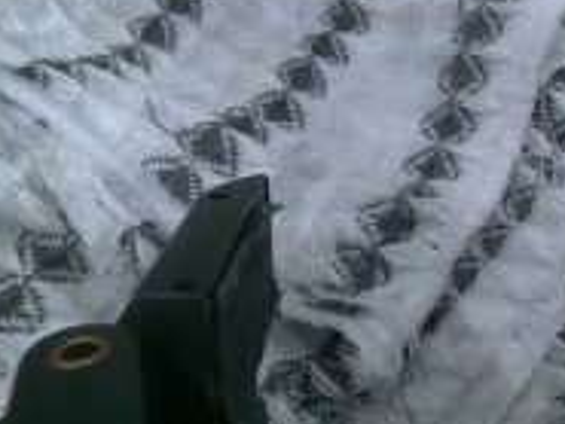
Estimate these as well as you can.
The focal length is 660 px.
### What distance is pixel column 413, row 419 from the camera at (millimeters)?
115 mm

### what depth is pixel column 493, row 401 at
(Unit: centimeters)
11.6 cm

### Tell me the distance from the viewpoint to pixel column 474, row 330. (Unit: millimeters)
120 mm

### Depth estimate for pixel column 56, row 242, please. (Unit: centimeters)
10.3 cm

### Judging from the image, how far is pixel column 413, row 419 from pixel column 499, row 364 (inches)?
0.7 in

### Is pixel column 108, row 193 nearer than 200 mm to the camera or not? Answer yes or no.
Yes

